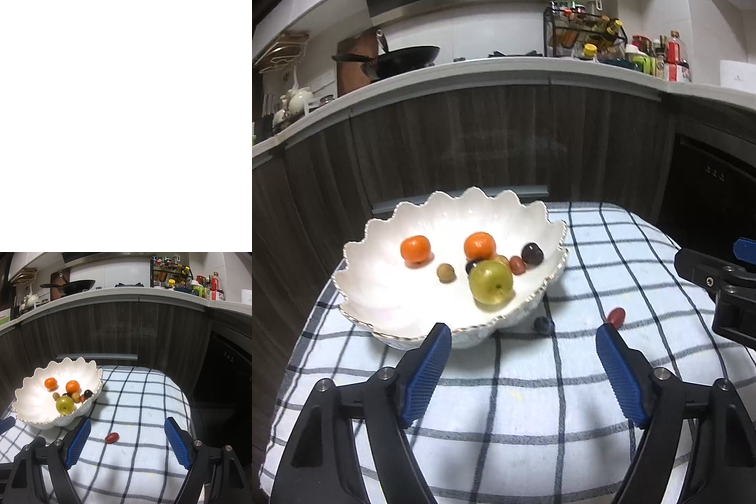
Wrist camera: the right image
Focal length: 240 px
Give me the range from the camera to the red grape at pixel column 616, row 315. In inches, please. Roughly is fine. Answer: Around 9 inches.
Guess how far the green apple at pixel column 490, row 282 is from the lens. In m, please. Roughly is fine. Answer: Around 0.24 metres.
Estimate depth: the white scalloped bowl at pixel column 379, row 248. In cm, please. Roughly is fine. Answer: Around 31 centimetres.
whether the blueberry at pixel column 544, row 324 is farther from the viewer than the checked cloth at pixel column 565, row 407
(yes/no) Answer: Yes.
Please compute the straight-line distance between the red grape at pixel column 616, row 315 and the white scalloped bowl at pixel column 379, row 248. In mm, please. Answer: Around 320 millimetres.
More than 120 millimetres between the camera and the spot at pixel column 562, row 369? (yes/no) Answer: Yes.
